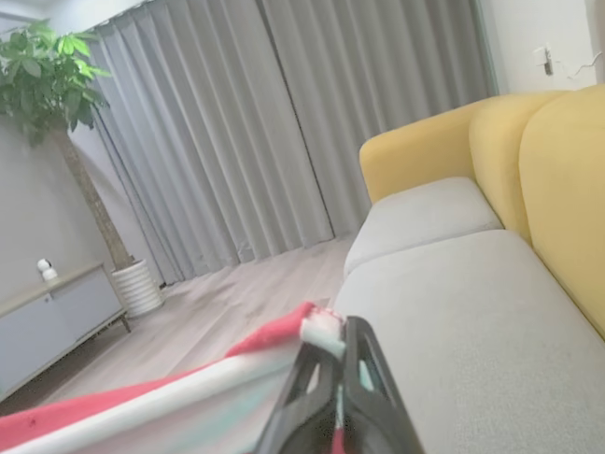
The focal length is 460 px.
(1) Who is nearer to the camera, the spot at (211, 102) or the potted plant at pixel (35, 90)?
Solution: potted plant at pixel (35, 90)
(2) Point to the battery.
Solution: battery not visible
